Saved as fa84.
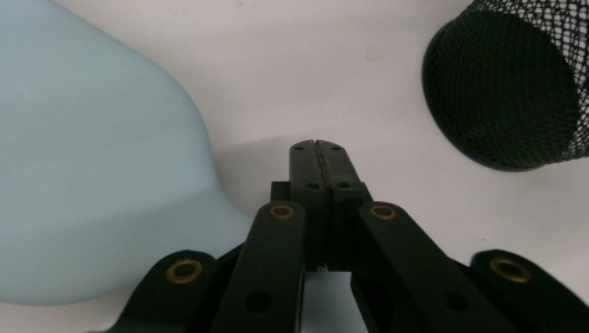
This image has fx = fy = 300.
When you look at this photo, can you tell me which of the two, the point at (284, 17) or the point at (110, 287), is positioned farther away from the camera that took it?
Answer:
the point at (284, 17)
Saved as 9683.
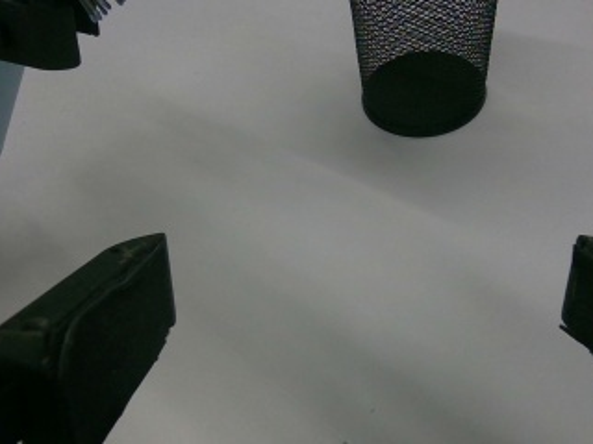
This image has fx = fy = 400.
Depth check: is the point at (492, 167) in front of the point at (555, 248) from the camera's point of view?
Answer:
no
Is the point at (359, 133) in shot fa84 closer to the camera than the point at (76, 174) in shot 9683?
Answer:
yes
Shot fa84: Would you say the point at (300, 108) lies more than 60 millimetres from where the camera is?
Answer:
yes
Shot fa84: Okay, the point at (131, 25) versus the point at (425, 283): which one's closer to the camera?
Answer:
the point at (425, 283)
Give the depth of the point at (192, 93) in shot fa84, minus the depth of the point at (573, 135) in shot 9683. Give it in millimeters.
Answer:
-99 millimetres
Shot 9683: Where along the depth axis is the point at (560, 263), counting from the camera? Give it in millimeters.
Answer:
184 millimetres
